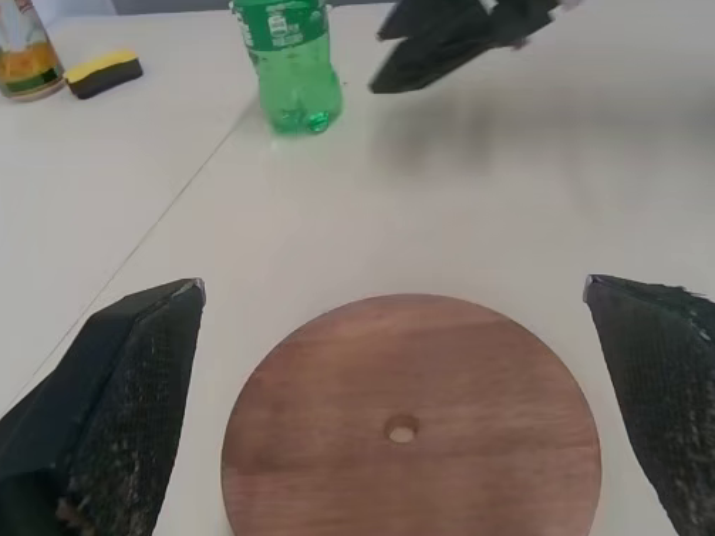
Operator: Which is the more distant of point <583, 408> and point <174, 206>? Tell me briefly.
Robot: Point <174, 206> sits farther back.
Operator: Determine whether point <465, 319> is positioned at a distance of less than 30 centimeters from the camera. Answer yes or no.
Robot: Yes
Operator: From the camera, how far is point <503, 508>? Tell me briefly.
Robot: 18.6 centimeters, roughly.
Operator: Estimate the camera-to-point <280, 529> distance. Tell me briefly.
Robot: About 19.2 centimeters from the camera.
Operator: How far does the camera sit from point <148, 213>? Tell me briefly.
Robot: The camera is 36.7 centimeters from point <148, 213>.
